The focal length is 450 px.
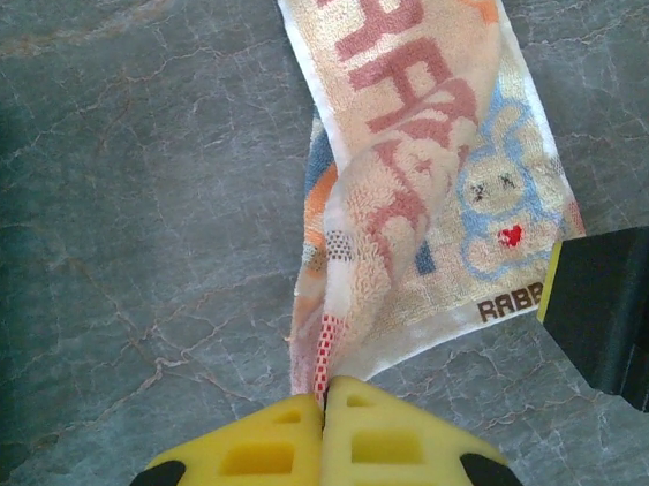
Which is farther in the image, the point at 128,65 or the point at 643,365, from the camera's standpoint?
the point at 128,65

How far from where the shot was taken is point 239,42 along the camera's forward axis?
21.7 cm

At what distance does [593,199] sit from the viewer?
0.226m

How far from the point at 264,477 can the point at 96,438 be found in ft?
0.583

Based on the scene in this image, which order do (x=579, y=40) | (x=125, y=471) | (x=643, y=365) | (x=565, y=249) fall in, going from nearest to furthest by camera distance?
(x=643, y=365) < (x=565, y=249) < (x=125, y=471) < (x=579, y=40)

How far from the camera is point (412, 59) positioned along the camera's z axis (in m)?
0.215

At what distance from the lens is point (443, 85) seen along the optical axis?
0.214 m

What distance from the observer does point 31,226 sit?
204mm

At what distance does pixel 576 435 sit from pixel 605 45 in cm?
19.6

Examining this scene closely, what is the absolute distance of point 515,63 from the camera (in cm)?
22.2

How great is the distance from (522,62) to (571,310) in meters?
0.126

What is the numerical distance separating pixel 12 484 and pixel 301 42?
239mm

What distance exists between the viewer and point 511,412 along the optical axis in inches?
8.50

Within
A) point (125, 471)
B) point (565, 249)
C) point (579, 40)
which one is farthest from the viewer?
point (579, 40)

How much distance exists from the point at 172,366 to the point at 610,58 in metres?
0.265

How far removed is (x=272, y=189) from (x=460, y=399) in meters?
0.133

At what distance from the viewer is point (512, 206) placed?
8.56 inches

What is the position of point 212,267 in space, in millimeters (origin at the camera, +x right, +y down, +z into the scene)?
(-52, 11, 209)

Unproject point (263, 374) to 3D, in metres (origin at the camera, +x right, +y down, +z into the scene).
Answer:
(-0.028, 0.061, 0.208)

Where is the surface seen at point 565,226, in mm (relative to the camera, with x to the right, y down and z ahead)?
(116, -8, 218)

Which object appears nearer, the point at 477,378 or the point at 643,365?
the point at 643,365

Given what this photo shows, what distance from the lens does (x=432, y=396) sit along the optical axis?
214 mm
